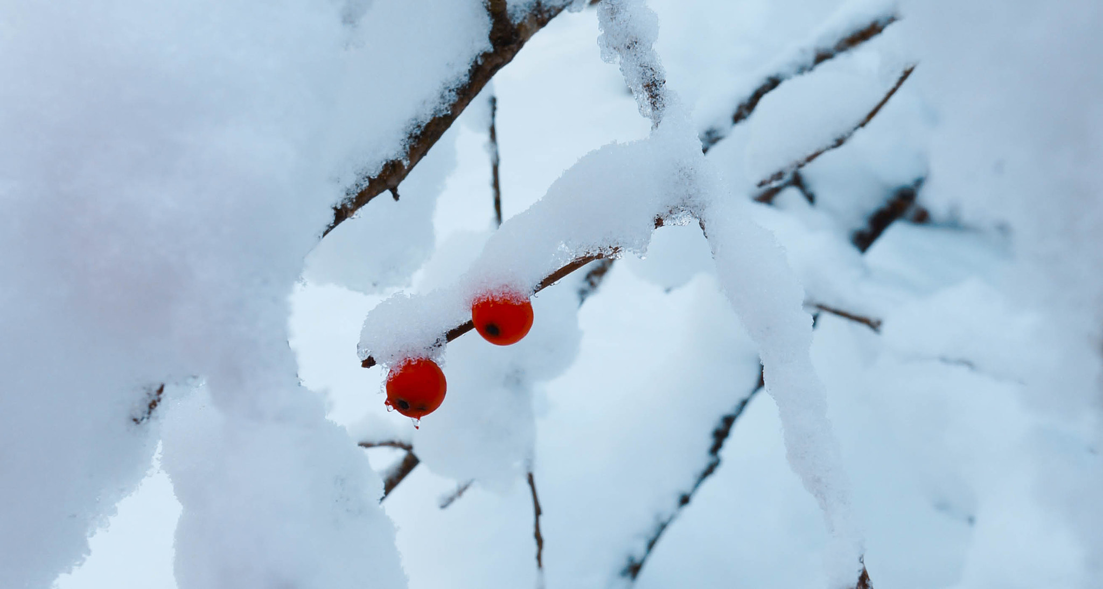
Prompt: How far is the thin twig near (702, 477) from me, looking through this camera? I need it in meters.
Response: The thin twig near (702, 477) lies at roughly 0.147 m from the camera.

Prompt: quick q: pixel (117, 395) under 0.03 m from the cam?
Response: no

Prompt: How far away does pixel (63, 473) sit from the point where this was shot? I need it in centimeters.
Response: Pixel (63, 473) is at a depth of 6.8 cm.

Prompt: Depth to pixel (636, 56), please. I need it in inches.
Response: From where the picture was taken, pixel (636, 56) is about 3.1 in away.

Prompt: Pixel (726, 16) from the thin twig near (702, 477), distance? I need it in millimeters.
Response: The straight-line distance between pixel (726, 16) and the thin twig near (702, 477) is 126 mm.

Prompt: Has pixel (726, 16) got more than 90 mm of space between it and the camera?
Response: yes

